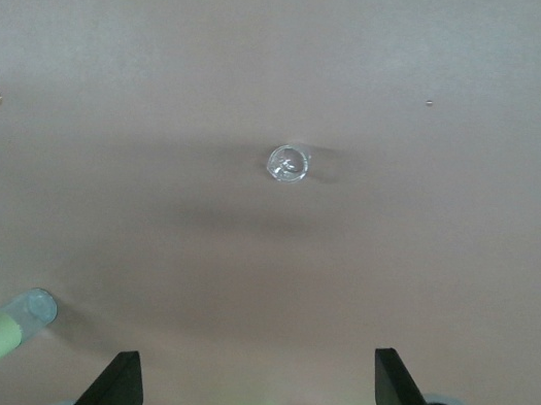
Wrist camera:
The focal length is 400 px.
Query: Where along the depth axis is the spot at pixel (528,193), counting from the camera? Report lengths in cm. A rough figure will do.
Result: 52 cm
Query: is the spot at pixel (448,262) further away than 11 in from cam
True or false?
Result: true
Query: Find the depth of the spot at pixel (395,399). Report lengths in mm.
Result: 123 mm
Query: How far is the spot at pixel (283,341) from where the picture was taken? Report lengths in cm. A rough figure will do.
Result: 66 cm
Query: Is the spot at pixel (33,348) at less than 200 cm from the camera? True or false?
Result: true
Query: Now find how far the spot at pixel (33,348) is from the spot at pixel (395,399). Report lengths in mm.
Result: 864 mm
